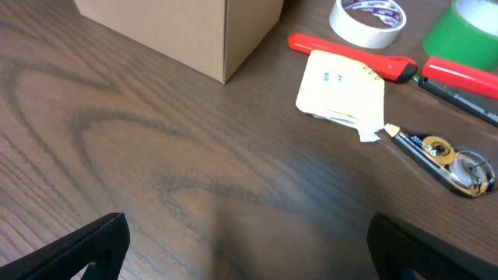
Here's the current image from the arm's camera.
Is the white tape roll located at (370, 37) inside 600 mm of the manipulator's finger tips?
Yes
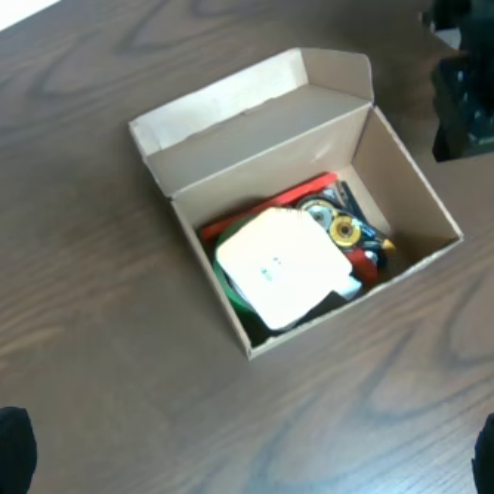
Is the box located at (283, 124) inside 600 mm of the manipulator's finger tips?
Yes
